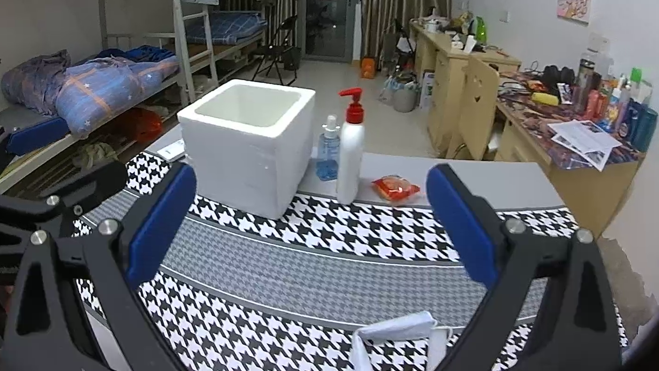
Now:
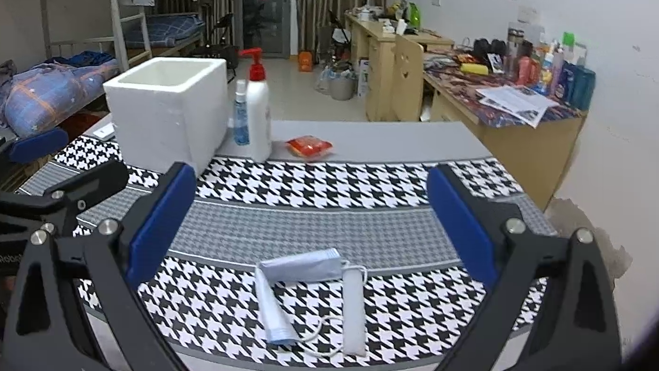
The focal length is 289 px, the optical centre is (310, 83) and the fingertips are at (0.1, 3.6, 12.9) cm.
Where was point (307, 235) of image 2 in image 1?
[396, 290]
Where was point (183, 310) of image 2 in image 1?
[266, 366]
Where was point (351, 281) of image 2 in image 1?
[436, 341]
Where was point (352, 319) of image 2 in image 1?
out of view
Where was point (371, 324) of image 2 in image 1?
out of view
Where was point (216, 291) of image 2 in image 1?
[303, 348]
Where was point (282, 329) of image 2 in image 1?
out of view
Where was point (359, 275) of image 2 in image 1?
[445, 335]
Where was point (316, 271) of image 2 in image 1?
[409, 333]
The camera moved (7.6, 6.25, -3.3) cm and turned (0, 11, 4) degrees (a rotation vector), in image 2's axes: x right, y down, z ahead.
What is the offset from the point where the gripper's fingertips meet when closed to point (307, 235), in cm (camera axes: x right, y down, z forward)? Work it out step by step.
Same point in image 1: (396, 290)
Lens distortion: too large to triangulate
Depth ≈ 34.0 cm
Right of the camera ≈ -0.3 cm
Down from the camera ≈ 19.9 cm
From the fingertips = (right, down, depth) - fingertips = (-0.3, 19.9, 34.0) - (0.1, 3.6, 12.9) = (-0.4, 16.3, 21.1) cm
Is that point where the fingertips would close? no
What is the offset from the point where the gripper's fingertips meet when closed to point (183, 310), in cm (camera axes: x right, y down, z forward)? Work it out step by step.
Same point in image 1: (266, 366)
Lens distortion: too large to triangulate
Depth ≈ 21.1 cm
Right of the camera ≈ -13.5 cm
Down from the camera ≈ 24.0 cm
From the fingertips = (right, down, depth) - fingertips = (-13.5, 24.0, 21.1) - (0.1, 3.6, 12.9) = (-13.6, 20.4, 8.2) cm
Is that point where the fingertips would close? no
